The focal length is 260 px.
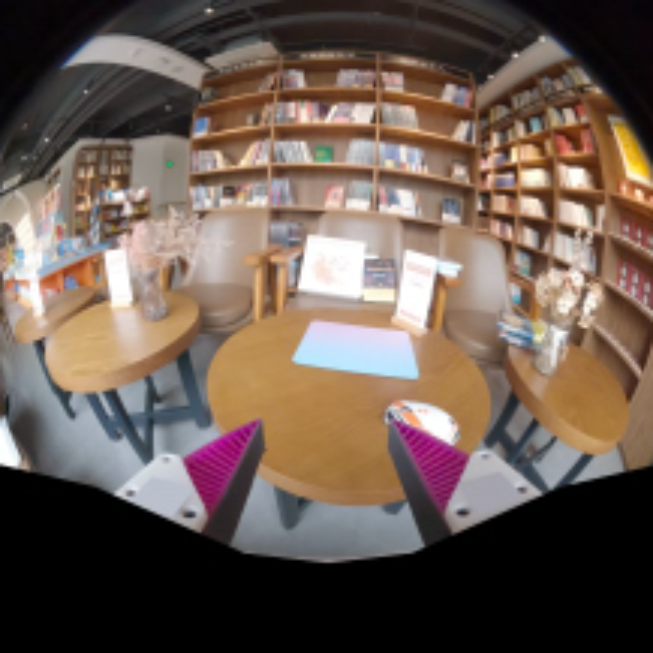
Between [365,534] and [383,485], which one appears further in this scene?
[365,534]

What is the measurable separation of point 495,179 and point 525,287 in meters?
2.84

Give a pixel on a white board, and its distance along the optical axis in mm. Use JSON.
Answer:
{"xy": [332, 269], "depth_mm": 1219}

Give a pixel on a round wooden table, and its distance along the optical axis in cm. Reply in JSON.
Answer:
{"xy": [308, 410], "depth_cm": 41.4}

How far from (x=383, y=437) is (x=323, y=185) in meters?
2.27

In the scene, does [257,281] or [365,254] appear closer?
[257,281]

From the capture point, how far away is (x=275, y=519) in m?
0.64

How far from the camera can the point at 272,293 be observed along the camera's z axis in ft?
4.57

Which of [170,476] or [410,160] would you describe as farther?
[410,160]

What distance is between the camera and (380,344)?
0.62 m

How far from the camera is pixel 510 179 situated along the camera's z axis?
7.697 ft

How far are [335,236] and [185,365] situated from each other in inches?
36.29

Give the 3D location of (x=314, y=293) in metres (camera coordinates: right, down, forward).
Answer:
(-0.055, -0.152, 1.204)

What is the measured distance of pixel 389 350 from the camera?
1.962 feet

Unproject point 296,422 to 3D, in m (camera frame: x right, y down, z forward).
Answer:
(-0.047, 0.149, 0.388)

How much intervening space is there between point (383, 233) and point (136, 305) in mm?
1151

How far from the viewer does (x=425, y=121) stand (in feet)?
5.53

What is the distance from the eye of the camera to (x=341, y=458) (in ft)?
1.08

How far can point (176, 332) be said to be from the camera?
0.59 metres
